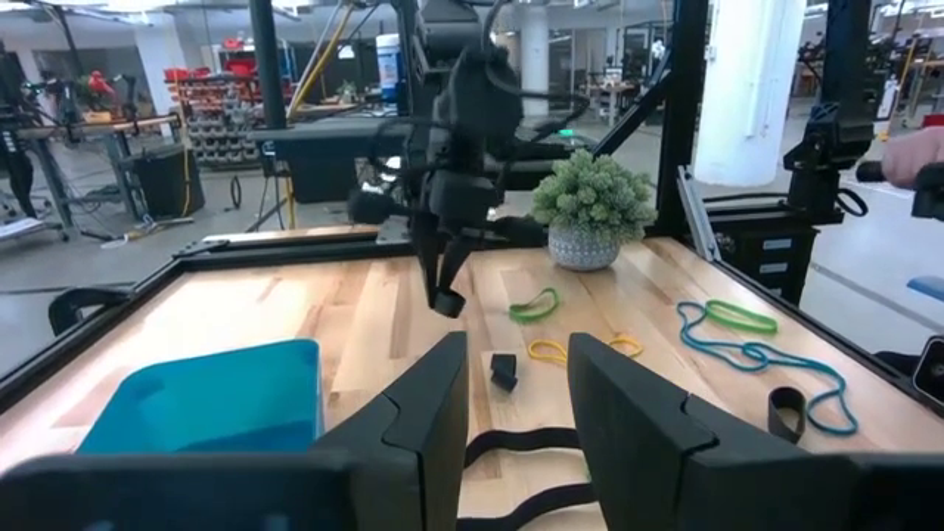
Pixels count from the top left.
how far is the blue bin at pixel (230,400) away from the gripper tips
Around 0.318 m to the blue bin at pixel (230,400).
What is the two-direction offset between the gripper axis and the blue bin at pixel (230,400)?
The sideways and vertical offset from the gripper's axis to the blue bin at pixel (230,400) is 0.192 m left and 0.155 m down.
